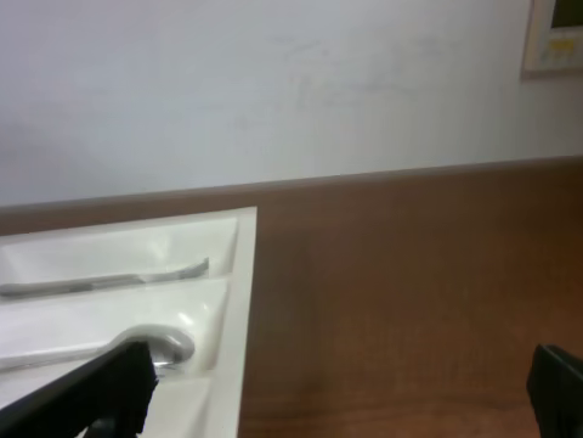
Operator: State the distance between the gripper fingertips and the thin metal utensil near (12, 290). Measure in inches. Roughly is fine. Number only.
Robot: 17
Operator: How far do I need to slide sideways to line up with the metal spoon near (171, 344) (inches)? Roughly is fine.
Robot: 5 left
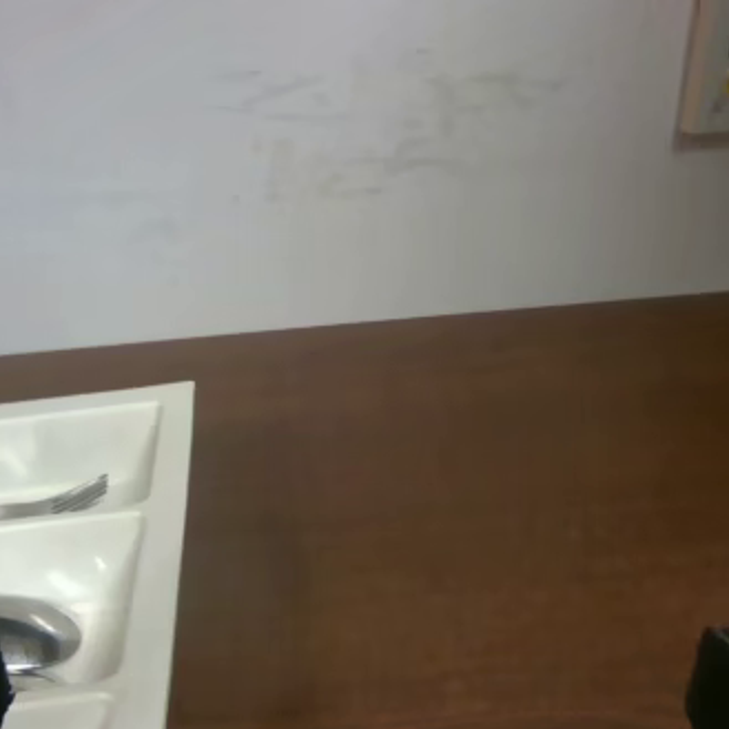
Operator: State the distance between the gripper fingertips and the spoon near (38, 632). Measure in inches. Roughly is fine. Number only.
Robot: 11
